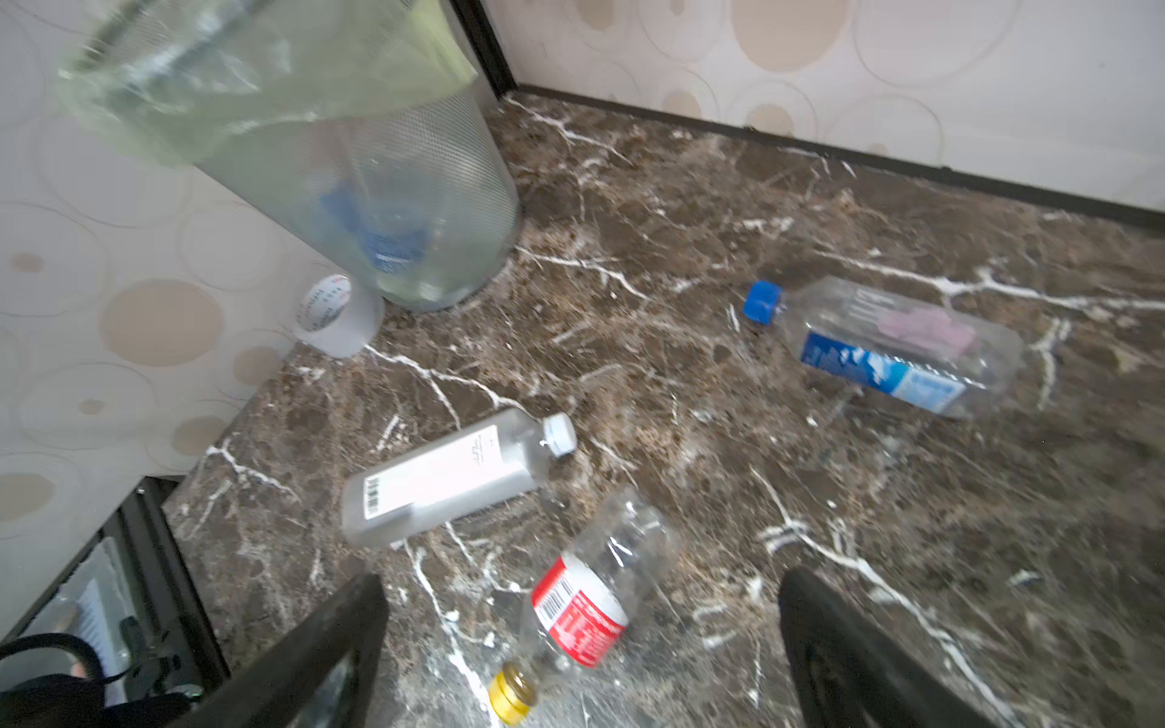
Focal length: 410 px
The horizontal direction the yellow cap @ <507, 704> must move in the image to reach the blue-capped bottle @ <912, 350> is right.
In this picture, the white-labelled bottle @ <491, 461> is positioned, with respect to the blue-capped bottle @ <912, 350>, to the left.
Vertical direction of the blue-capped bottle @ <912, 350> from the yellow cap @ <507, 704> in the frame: up
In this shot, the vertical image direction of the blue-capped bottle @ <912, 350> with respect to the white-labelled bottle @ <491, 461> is up.
